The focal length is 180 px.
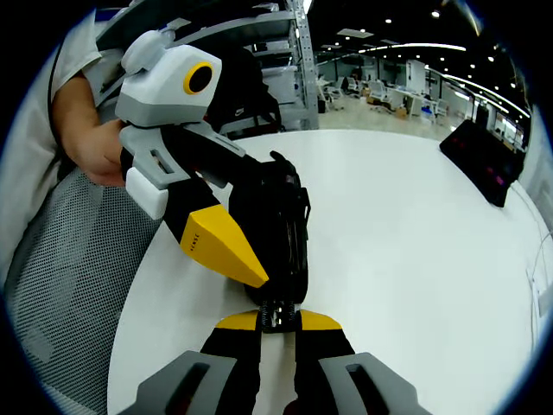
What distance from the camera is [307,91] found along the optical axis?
0.691m

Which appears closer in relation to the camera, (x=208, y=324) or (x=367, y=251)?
(x=208, y=324)

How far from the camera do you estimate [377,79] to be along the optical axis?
3.442m

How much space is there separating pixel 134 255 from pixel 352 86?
564.6 centimetres

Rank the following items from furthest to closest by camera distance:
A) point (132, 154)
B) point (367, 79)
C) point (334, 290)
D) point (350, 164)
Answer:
1. point (367, 79)
2. point (350, 164)
3. point (334, 290)
4. point (132, 154)

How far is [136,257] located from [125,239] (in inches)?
1.20

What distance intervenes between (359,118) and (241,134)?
8.855ft

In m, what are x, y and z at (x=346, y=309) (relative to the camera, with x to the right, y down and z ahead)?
(0.052, 0.069, 0.122)

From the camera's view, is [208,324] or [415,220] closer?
[208,324]

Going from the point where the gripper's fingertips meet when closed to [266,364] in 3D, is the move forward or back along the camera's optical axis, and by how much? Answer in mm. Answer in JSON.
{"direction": "back", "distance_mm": 25}

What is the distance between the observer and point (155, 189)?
80mm

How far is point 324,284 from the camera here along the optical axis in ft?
0.462

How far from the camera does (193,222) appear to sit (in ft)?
0.265

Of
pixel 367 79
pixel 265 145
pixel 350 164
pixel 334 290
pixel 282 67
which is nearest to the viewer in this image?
pixel 334 290

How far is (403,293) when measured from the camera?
0.392 ft

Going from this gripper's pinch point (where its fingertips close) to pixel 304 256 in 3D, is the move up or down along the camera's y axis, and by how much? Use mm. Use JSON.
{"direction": "up", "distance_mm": 38}

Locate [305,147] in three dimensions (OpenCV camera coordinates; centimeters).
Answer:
(5.1, -14.2, 33.6)

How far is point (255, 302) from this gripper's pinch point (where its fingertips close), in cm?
2.4

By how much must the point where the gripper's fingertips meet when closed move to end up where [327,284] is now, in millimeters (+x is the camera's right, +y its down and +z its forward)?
(35, -8, 15)

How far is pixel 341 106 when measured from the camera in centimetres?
327.0

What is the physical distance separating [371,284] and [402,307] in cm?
3.5

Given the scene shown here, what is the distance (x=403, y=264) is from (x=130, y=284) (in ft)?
1.072

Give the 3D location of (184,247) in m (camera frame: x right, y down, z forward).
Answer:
(-0.051, 0.015, 0.089)

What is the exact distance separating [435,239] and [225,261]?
0.687ft

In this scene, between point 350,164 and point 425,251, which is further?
point 350,164

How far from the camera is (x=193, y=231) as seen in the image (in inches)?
3.26

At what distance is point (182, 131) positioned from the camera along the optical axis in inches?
4.87
